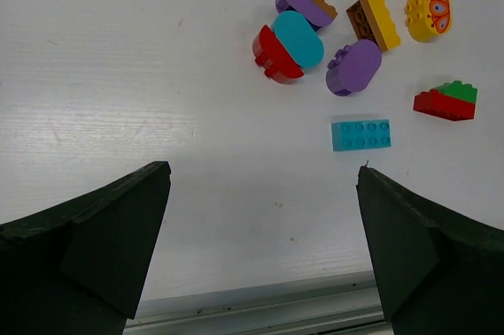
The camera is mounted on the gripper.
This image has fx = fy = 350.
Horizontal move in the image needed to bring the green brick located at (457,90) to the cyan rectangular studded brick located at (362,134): left.
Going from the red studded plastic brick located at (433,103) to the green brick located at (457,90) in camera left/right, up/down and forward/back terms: 3.3cm to the right, 1.7cm up and 1.0cm forward.
